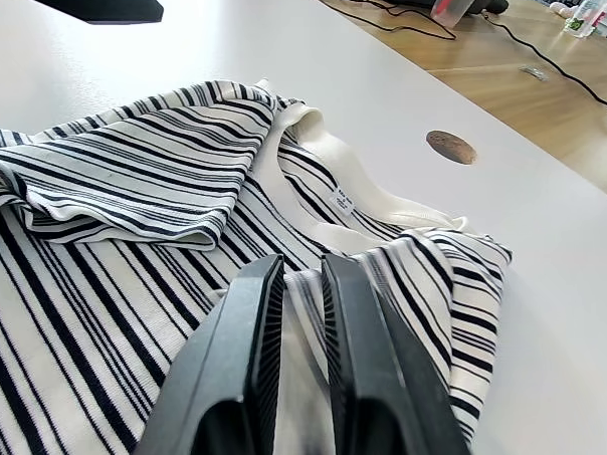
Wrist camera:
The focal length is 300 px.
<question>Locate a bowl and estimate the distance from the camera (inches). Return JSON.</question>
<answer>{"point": null, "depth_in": null}</answer>
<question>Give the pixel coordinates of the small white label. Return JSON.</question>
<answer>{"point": [342, 200]}</answer>
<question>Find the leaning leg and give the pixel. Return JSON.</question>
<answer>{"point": null}</answer>
